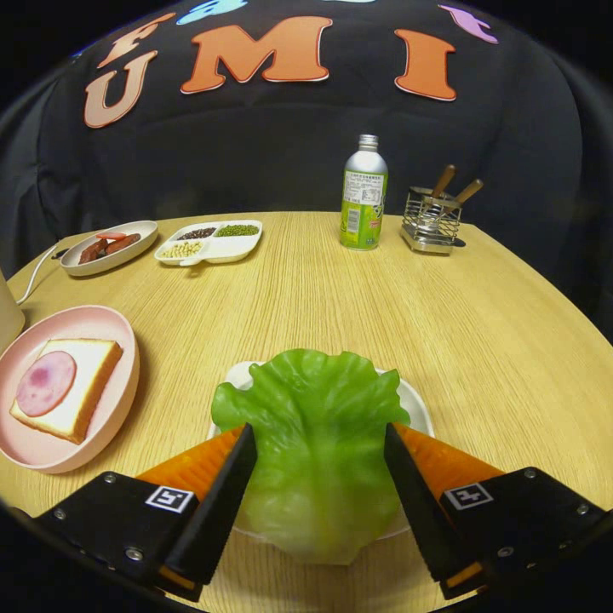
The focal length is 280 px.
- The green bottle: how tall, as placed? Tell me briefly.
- It's 8 inches tall.
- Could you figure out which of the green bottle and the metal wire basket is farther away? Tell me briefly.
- The metal wire basket, it's more distant.
